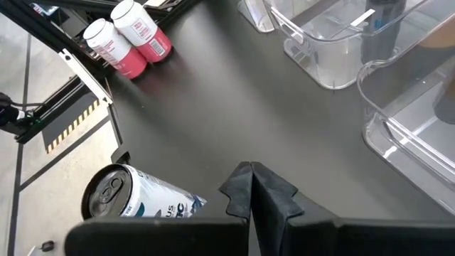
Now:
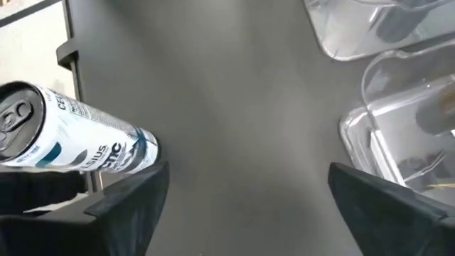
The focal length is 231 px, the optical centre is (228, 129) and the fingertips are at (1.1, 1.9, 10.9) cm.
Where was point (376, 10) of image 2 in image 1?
[347, 43]
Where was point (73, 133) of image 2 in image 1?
[151, 195]
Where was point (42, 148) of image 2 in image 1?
[133, 208]
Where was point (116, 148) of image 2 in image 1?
[181, 208]
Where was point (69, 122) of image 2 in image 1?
[147, 186]
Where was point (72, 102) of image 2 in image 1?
[145, 173]
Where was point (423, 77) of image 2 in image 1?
[416, 78]
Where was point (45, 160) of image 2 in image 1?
[136, 217]
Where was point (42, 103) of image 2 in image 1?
[129, 173]
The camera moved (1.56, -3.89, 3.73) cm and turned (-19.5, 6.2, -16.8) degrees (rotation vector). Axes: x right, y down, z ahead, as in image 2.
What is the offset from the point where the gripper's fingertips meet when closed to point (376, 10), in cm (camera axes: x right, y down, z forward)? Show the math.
In image 1: (347, 43)
Lens distortion: small, but there's too little parallax to triangulate reliably
Depth by eye ≈ 19.7 cm
Right of the camera ≈ 12.8 cm
Down from the camera ≈ -10.3 cm
Offset = (right, down, depth) - fingertips = (12.8, -10.3, 19.7) - (1.1, 1.9, 10.9) = (11.7, -12.2, 8.8) cm
Would the fingertips close on that exact spot? no
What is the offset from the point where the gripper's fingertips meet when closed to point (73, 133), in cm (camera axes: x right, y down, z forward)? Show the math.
In image 1: (151, 195)
Lens distortion: small
With the camera's turn undone = (151, 195) rotated by (19.5, -6.2, 16.8) degrees = (119, 88)
Shift in x = 119 - 73 = 46 px
Pixels from centre = 119 - 228 = -109 px
Depth = (focal length × move right - pixels from centre × move ahead) / shift = (231 × 1.56 - (-109) × 3.73) / 46 = (360.36 - (-406.57)) / 46 = 766.93 / 46 = 16.7 cm
Right of the camera = (x - centre x) × depth / focal length = (73 - 228) × 16.7 / 231 = -11.2 cm
Down from the camera = (y - centre y) × depth / focal length = (133 - 129) × 16.7 / 231 = 0.3 cm
Offset = (right, down, depth) - fingertips = (-11.2, 0.3, 16.7) - (1.1, 1.9, 10.9) = (-12.3, -1.6, 5.8) cm
Would the fingertips close on that exact spot? no
